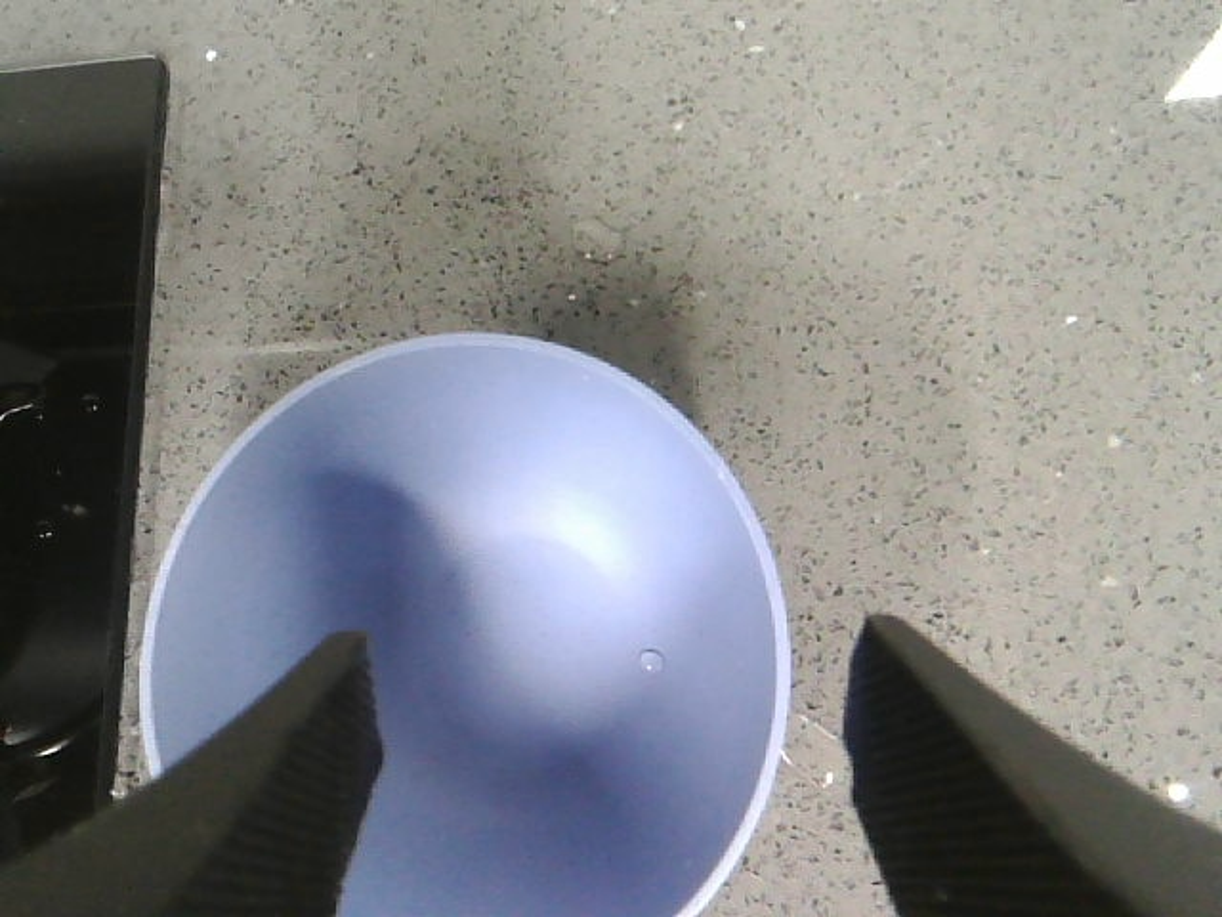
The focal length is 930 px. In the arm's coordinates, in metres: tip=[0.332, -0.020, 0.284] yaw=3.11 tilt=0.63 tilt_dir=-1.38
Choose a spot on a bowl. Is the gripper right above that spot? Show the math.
Bowl: pixel (489, 505)
Going straight down, the gripper lands at: (699, 685)
Error right in the picture ~ -0.061 m
Error up in the picture ~ 0.053 m
Picture right, in the arm's axes = (cos(yaw), sin(yaw)) = (cos(3.11), sin(3.11)) = (-1.000, 0.032)
Picture up, in the arm's axes = (-sin(yaw), cos(yaw)) = (-0.032, -1.000)
Move = error right * picture right + error up * picture up = -0.061 * (-1.000, 0.032) + 0.053 * (-0.032, -1.000) = (0.059, -0.055) m
New position = tip + move = (0.332, -0.020) + (0.059, -0.055) = (0.391, -0.075) m
Distance to move = sqrt(0.059**2 + (-0.055)**2) = 0.081 m
Lined up (within 0.02 m)? 0.081 >= 0.02, so no
